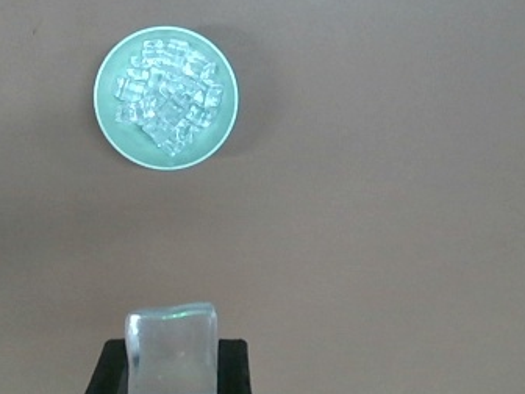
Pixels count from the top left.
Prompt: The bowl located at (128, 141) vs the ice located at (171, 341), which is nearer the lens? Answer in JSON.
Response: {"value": "ice"}

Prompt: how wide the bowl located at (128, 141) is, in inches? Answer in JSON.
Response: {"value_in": 5.3}

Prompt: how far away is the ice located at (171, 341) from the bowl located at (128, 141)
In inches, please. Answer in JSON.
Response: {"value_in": 17.0}

